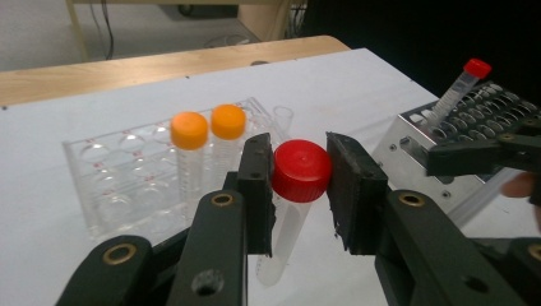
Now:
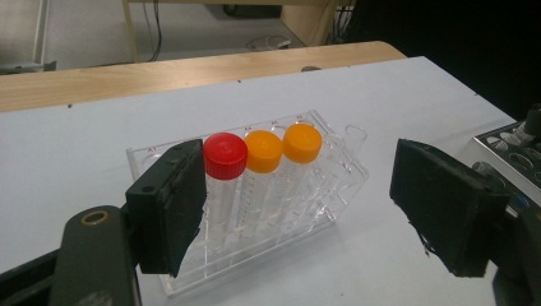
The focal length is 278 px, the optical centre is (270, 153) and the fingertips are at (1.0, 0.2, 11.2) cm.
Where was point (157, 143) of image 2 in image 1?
[96, 135]
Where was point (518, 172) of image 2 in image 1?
[434, 143]
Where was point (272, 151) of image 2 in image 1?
[196, 128]
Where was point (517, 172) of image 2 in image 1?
[433, 143]
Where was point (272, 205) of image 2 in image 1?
[214, 185]
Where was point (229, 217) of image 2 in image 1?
[172, 199]
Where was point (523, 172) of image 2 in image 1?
[438, 142]
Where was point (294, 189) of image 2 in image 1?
[231, 167]
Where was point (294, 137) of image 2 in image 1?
[219, 116]
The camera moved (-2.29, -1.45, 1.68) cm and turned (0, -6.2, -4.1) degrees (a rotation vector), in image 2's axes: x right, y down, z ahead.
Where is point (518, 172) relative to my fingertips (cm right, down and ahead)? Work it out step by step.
Same point in image 1: (434, 143)
Lens distortion: small
Corrected for the turn = (434, 143) rotated by (0, 6.2, 4.1) degrees = (478, 156)
Disparity in x = 478 - 518 = -40 px
Pixels from centre = 478 - 270 = 208 px
Depth = (focal length * move right - pixels from centre * move ahead) / disparity = (278 * (-2.29) - 208 * 1.68) / (-40) = (-636.62 - 349.44) / (-40) = -986.06 / (-40) = 24.7 cm
Right of the camera ≈ 22.3 cm
Down from the camera ≈ 1.7 cm
Offset = (right, down, depth) - fingertips = (22.3, 1.7, 24.7) - (1.0, 0.2, 11.2) = (21.3, 1.5, 13.5) cm
Would the fingertips close on that exact spot? no
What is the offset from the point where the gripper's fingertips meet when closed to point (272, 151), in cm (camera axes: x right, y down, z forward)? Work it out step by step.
Same point in image 1: (196, 128)
Lens distortion: small
Corrected for the turn = (196, 128) rotated by (0, 6.2, 4.1) degrees = (229, 125)
Disparity in x = 229 - 272 = -43 px
Pixels from centre = 229 - 270 = -41 px
Depth = (focal length * move right - pixels from centre * move ahead) / disparity = (278 * (-2.29) - (-41) * 1.68) / (-43) = (-636.62 - (-68.88)) / (-43) = -567.74 / (-43) = 13.2 cm
Right of the camera = (x - centre x) * depth / focal length = (272 - 270) * 13.2 / 278 = 0.1 cm
Down from the camera = (y - centre y) * depth / focal length = (151 - 153) * 13.2 / 278 = -0.1 cm
Offset = (right, down, depth) - fingertips = (0.1, -0.1, 13.2) - (1.0, 0.2, 11.2) = (-0.9, -0.3, 2.0) cm
Would the fingertips close on that exact spot? no
